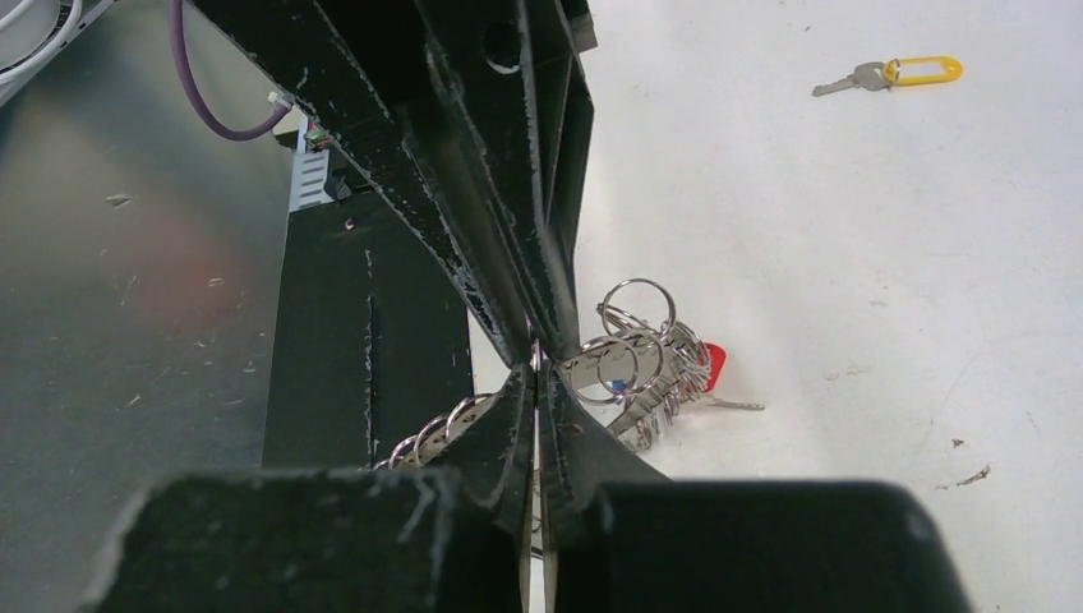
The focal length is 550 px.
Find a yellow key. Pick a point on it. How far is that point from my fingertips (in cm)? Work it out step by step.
Where the fingertips would meet: pixel (537, 377), depth: about 14.9 cm
Yellow key: pixel (897, 75), depth: about 36.1 cm
Ahead = object depth - fingertip depth = 36.1 - 14.9 = 21.2 cm
Right of the fingertips: about 23.7 cm
Down from the fingertips: about -17.4 cm
Straight-line distance = sqrt(ahead^2 + right^2 + down^2) = sqrt(21.2^2 + 23.7^2 + (-17.4)^2) = 36.2 cm
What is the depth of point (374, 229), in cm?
37.8
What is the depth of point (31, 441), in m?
0.344
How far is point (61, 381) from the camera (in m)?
0.362
